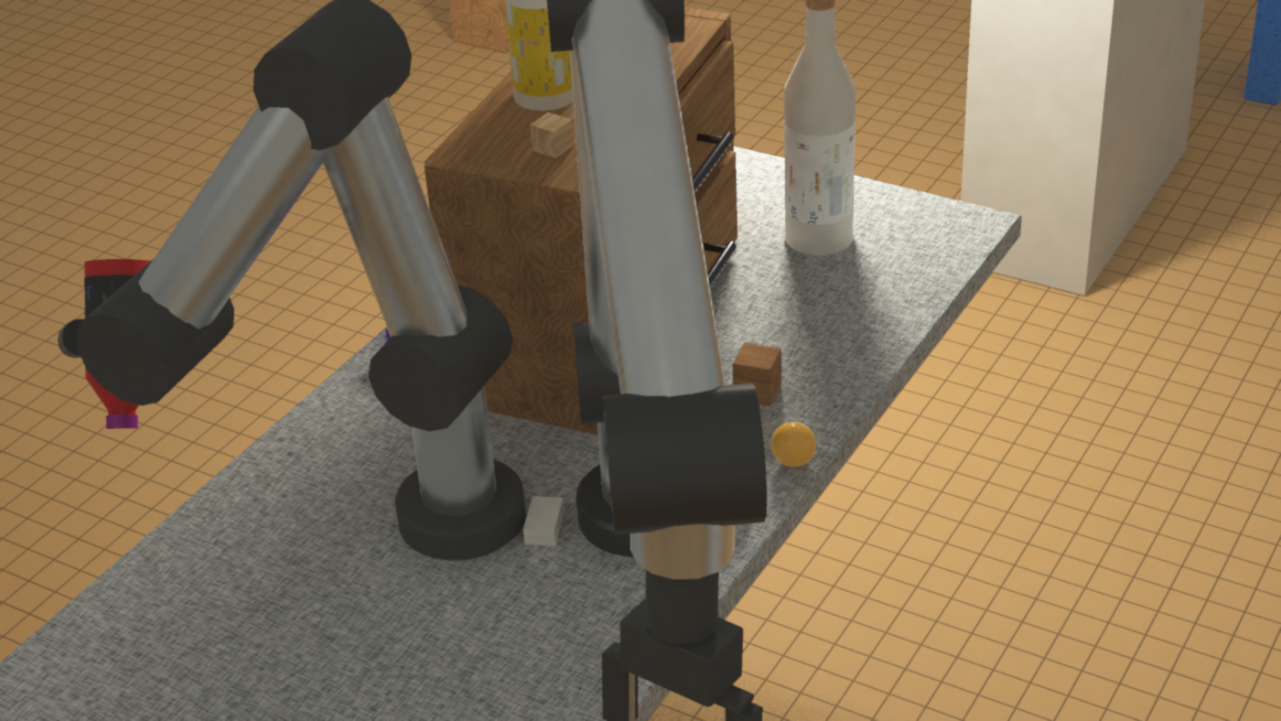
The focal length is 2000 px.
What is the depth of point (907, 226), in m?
2.24
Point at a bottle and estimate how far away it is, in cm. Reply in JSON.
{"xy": [819, 141], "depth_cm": 212.0}
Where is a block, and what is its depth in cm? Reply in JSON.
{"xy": [543, 521], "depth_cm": 183.0}
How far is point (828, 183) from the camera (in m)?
2.15
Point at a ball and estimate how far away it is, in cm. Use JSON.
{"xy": [793, 444], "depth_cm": 187.7}
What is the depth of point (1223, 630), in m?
2.56
